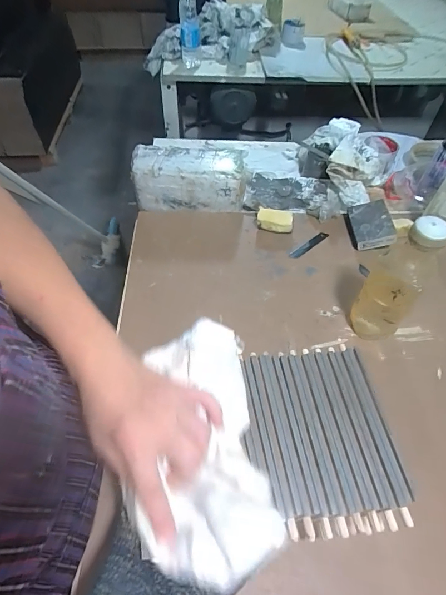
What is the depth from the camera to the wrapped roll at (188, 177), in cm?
69.0
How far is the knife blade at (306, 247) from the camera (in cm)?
65.0
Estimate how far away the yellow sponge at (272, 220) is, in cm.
66.7
